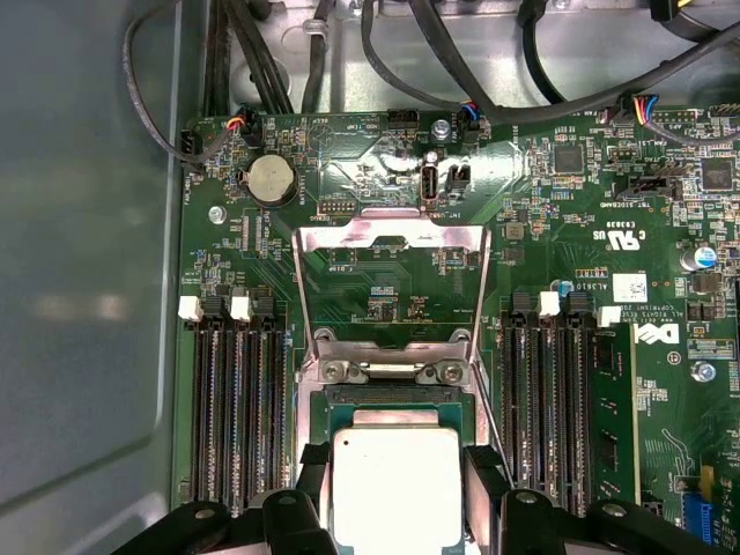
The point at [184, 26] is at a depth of 19.8 cm.
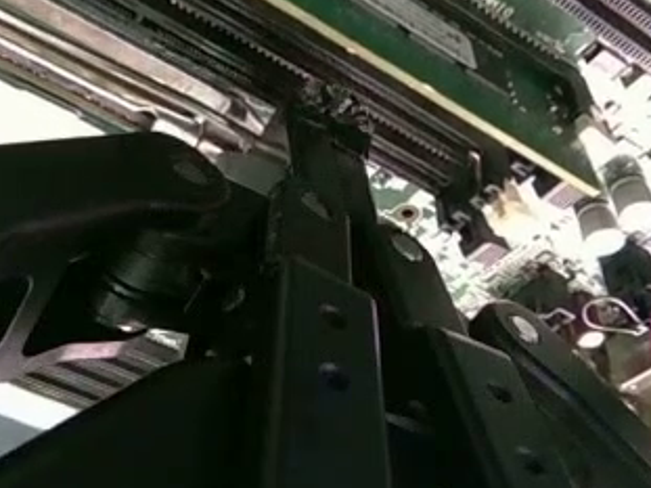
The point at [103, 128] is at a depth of 15.9 cm.
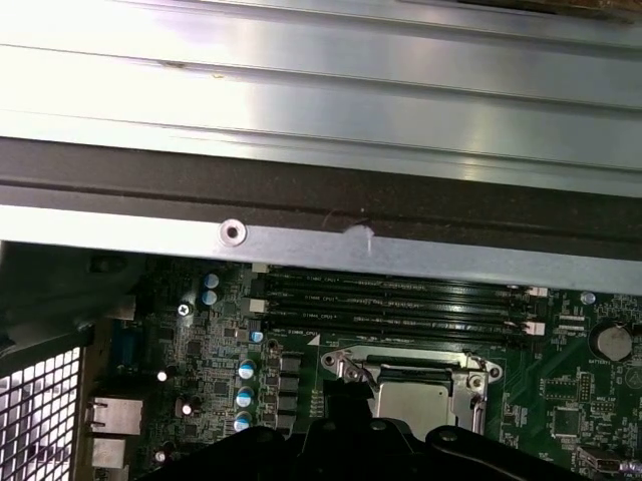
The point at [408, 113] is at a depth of 25.0 cm.
